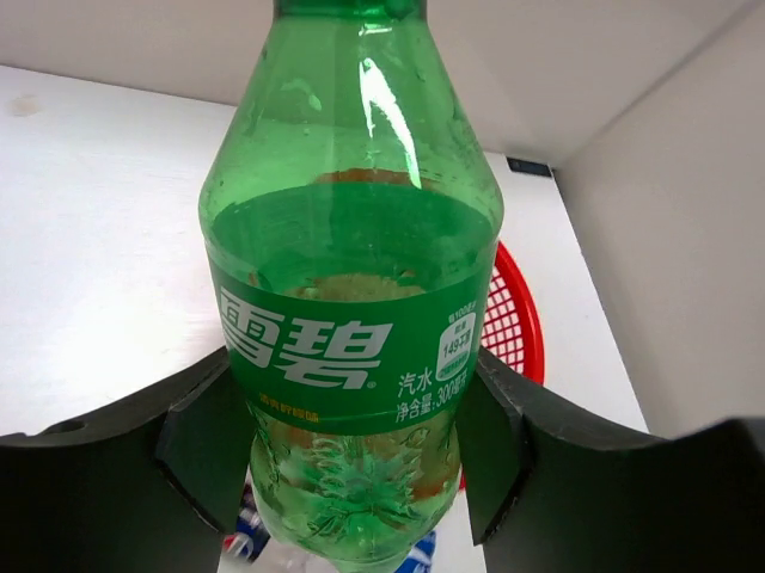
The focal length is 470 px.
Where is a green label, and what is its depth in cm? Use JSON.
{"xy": [328, 367], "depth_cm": 8.9}
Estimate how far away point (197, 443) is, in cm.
7.3
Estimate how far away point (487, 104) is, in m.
0.72
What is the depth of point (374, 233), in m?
0.08
